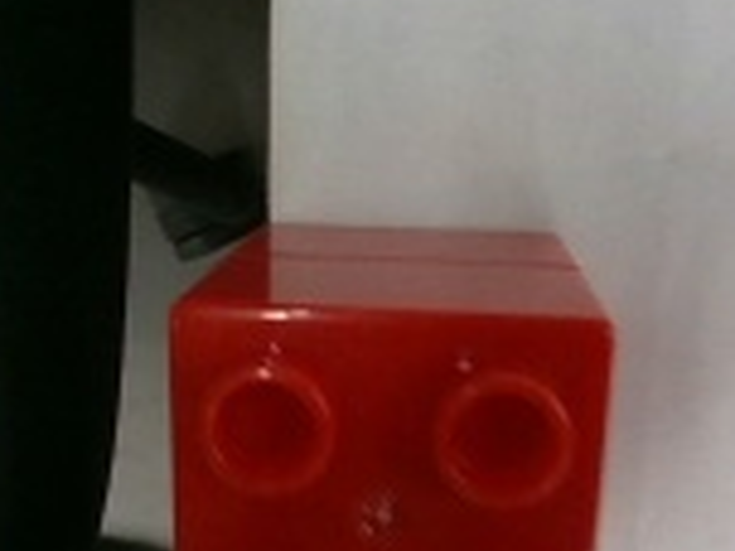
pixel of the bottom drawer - Can't see any bottom drawer.
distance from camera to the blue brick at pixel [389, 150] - Not visible.
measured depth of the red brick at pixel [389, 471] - 0.073 meters.
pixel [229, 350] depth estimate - 0.073 meters.
